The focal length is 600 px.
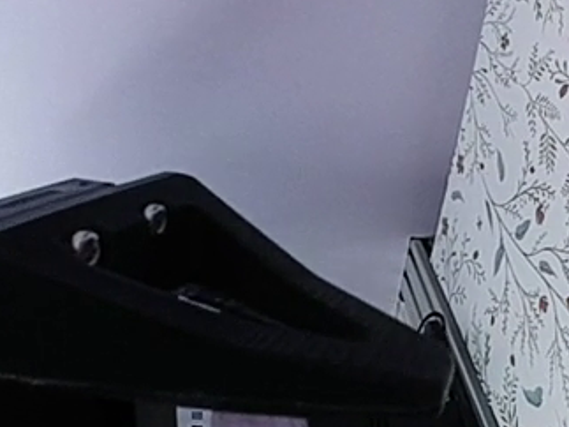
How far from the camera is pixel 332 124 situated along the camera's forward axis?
580mm

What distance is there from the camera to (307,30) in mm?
533

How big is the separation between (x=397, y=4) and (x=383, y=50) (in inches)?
1.81

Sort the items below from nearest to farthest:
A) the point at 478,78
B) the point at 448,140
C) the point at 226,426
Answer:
the point at 226,426
the point at 478,78
the point at 448,140

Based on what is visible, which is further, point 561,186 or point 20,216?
point 561,186

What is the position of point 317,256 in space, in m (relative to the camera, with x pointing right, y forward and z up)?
(0.037, 0.656, -0.047)

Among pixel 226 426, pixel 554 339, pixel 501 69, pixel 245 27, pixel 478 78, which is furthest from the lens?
pixel 245 27

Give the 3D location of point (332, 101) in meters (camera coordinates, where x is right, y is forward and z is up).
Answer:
(0.044, 0.568, 0.107)

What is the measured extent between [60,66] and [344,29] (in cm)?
26.4

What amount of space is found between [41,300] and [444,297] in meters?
0.48

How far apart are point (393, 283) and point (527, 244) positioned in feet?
1.04

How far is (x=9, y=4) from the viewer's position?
1.632ft

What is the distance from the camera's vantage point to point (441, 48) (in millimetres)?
543

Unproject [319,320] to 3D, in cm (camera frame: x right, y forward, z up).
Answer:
(0.6, 10.6, -1.9)

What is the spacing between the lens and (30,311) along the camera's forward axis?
0.08 metres

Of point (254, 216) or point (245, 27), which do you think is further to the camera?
point (254, 216)

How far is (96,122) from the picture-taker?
0.56 m

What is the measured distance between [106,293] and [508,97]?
387mm

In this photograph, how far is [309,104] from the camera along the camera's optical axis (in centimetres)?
56.9

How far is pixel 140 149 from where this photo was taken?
583 millimetres

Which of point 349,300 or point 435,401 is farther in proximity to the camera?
point 349,300

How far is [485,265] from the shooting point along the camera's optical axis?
0.44 m

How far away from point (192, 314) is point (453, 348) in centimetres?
44.7
